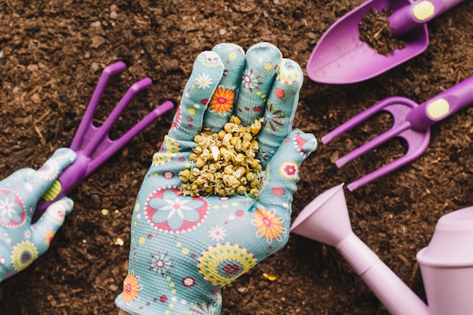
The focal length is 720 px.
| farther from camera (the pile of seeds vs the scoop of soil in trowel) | scoop of soil in trowel |
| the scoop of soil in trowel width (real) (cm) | 4 |
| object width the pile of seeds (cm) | 7 |
